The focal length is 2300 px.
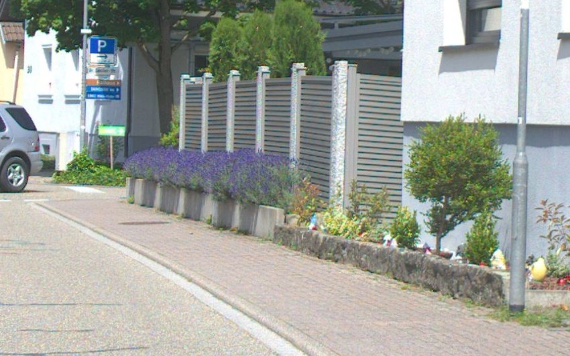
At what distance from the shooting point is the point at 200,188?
3372 centimetres

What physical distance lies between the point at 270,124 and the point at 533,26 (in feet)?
33.9

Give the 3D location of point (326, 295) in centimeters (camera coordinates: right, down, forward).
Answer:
(34, 95, 1863)

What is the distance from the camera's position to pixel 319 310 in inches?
678

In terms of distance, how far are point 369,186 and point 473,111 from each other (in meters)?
2.96

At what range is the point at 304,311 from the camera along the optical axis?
16940 mm

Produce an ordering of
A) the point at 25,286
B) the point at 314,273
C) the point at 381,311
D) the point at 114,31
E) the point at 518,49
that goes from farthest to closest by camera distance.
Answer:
the point at 114,31, the point at 518,49, the point at 314,273, the point at 25,286, the point at 381,311

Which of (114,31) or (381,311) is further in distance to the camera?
(114,31)

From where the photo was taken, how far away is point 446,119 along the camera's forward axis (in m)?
25.1

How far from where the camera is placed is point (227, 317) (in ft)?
55.6

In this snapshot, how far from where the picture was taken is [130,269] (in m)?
22.0

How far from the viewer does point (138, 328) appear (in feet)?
52.2

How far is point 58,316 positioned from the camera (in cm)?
1685

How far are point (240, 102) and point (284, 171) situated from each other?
6.95 meters

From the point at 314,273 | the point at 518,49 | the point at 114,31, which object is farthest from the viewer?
the point at 114,31

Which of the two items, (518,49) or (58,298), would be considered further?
(518,49)

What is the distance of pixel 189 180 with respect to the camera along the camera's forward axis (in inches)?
1350

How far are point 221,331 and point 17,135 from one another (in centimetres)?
2904

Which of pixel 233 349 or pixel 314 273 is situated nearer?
pixel 233 349

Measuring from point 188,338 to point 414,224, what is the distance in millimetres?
8118

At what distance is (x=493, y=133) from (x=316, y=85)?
7.76 m

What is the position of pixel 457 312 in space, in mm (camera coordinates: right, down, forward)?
(1264, 979, 16926)

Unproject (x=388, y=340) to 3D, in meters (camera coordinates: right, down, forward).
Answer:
(0.67, 1.05, 14.96)
